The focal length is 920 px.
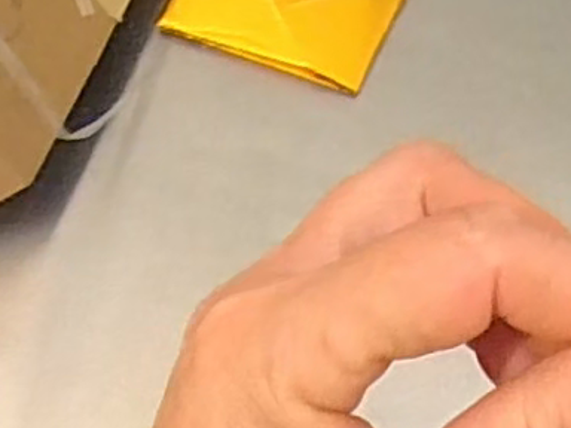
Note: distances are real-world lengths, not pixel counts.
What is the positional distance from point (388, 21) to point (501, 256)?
1.016 feet

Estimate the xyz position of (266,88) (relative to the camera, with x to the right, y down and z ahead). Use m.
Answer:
(-0.008, -0.057, 0.416)

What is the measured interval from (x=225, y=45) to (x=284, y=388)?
30.3 centimetres

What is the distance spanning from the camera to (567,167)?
404 mm

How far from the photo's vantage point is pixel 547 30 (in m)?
0.441

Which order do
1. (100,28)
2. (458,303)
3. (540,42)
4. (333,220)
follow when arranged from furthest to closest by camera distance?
(540,42) → (100,28) → (333,220) → (458,303)

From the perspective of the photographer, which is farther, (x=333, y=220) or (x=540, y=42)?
(x=540, y=42)

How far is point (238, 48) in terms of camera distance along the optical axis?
0.427 metres

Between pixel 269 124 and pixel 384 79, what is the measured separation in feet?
0.191

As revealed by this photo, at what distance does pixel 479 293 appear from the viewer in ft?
0.482

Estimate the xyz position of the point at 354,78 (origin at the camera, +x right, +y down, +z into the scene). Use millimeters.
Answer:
(32, -62, 420)

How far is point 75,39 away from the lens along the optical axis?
384 millimetres

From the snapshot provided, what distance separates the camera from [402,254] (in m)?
0.150

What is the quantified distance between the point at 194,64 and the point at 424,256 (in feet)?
0.973

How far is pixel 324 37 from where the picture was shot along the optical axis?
43.1 cm

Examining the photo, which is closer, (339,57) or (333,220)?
(333,220)

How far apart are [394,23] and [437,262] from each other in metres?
0.310

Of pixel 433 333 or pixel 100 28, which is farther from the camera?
pixel 100 28

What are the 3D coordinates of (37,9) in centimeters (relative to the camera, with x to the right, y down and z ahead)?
(-9.9, -8.2, 37.0)

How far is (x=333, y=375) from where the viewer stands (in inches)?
5.79

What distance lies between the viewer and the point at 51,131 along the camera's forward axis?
367 millimetres

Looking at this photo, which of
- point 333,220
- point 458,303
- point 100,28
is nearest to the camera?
point 458,303

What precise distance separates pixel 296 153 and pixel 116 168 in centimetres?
8.2
